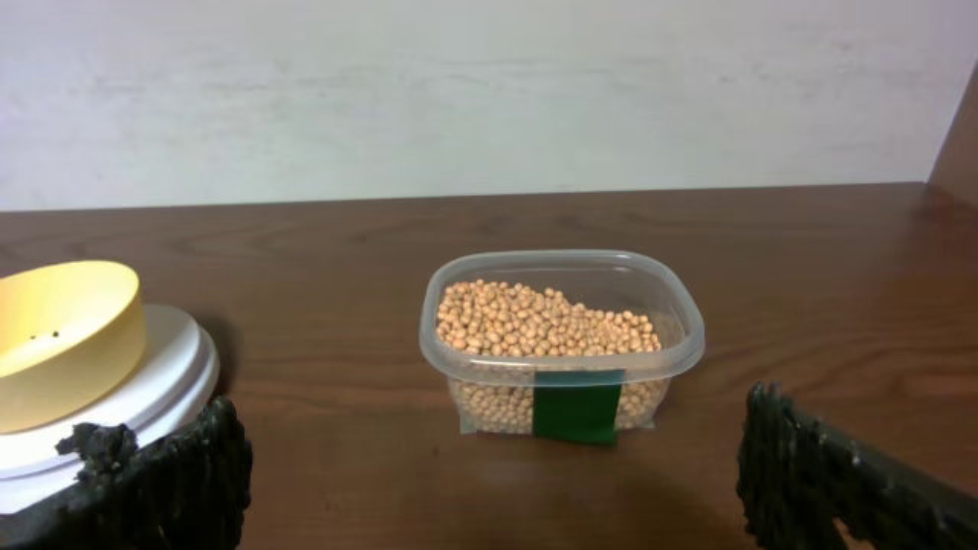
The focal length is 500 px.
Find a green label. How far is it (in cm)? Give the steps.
Pixel: (575, 407)
Endpoints: (534, 407), (616, 407)
Size in the image = 616 - 534 = 82 px
Real size ≈ 4.4 cm
Depth = focal length · real size / size in the image = 500 · 4.4 / 82 = 26.8 cm
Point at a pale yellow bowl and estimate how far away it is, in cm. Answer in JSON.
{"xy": [72, 323], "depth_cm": 32.1}
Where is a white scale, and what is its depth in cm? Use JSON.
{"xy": [158, 399], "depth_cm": 28.4}
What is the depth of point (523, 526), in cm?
25.1
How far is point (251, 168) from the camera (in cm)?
58.5
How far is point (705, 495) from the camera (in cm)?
26.1
